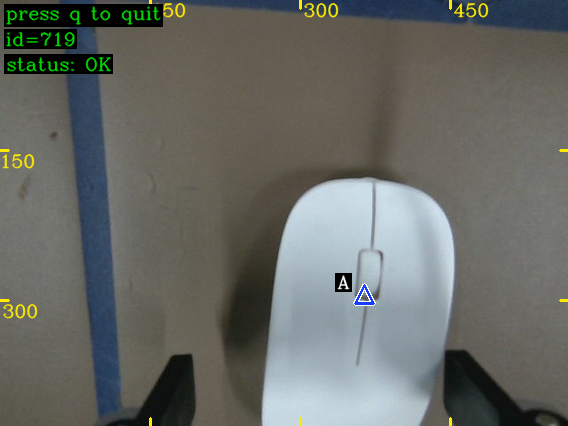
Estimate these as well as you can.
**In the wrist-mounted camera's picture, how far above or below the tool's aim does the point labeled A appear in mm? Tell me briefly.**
Move 37 mm up.

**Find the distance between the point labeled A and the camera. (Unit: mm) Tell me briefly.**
The point labeled A sits about 125 mm away.

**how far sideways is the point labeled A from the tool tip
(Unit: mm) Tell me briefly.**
Just about 12 mm to the right.

